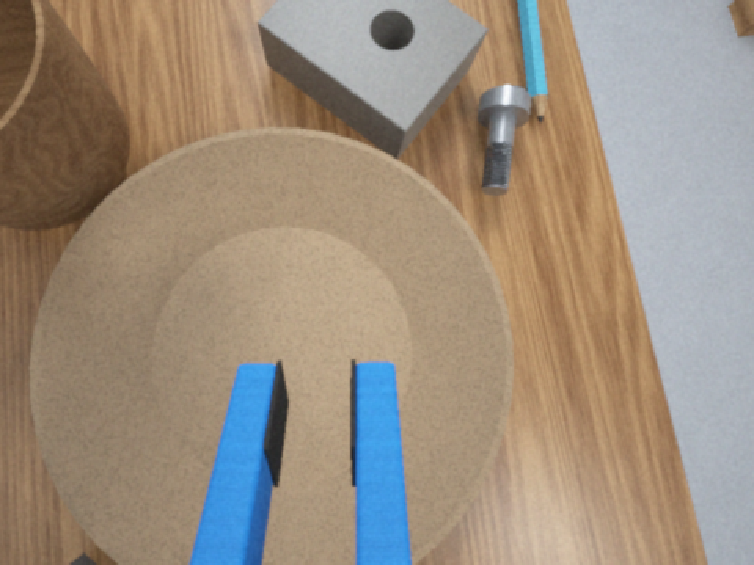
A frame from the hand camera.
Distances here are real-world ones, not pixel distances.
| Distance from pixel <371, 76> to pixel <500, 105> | 6 cm |
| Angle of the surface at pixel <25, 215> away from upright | 5° |
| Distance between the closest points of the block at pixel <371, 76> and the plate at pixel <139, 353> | 1 cm |
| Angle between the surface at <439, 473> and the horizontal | 34° |
